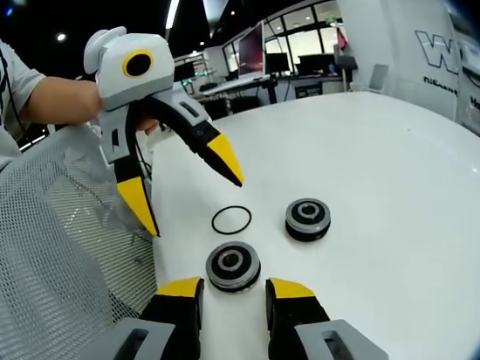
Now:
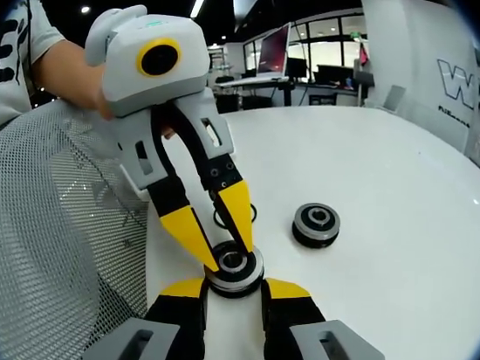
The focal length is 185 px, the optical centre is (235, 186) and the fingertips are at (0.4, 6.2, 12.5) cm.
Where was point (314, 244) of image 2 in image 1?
[307, 237]
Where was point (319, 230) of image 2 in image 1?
[310, 223]
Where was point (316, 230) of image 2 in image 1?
[307, 224]
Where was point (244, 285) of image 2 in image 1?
[242, 281]
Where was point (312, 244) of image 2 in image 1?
[305, 237]
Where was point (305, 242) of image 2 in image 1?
[298, 236]
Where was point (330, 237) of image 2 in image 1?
[322, 228]
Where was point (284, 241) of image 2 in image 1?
[277, 237]
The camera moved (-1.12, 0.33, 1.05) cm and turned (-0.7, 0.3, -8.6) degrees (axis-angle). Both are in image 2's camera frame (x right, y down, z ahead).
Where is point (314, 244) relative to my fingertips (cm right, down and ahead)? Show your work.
Match in image 1: (307, 237)
Lens distortion: too large to triangulate
Depth by eye: about 13.6 cm
Right of the camera: about 6.5 cm
Down from the camera: about 4.7 cm
From the fingertips = (right, down, depth) - fingertips = (6.5, 4.7, 13.6) - (0.4, 6.2, 12.5) = (6.1, -1.5, 1.1) cm
Between the fingers? no
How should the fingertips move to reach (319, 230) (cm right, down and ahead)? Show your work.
Match in image 1: (310, 223)
Lens distortion: too large to triangulate
Depth by eye: about 13.6 cm
Right of the camera: about 6.9 cm
Down from the camera: about 3.5 cm
From the fingertips = (right, down, depth) - fingertips = (6.9, 3.5, 13.6) - (0.4, 6.2, 12.5) = (6.5, -2.7, 1.1) cm
Between the fingers? no
